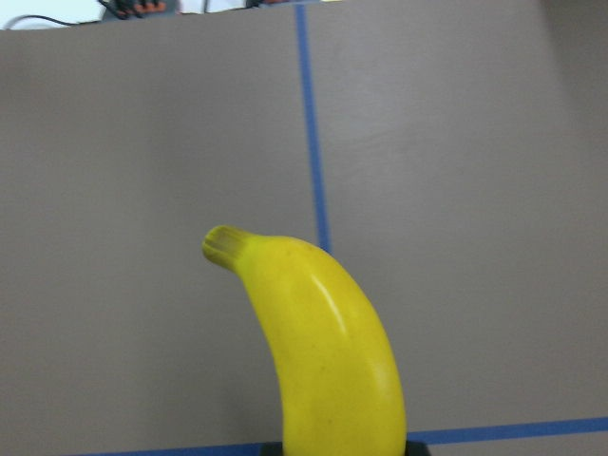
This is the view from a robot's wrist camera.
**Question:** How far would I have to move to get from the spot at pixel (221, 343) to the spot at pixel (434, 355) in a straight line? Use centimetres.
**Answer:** Somewhere around 17.6 cm.

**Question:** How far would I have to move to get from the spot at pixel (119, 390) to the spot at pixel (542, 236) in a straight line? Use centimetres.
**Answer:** Somewhere around 38.0 cm.

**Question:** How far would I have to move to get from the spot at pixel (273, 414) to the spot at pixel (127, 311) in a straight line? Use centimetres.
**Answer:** Somewhere around 14.8 cm.

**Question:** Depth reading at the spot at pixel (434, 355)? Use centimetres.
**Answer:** Its depth is about 36.0 cm.

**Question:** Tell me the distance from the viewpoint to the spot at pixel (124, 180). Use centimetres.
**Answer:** Roughly 39.2 cm.

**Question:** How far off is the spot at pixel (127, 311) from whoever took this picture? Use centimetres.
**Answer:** About 36.8 cm from the camera.

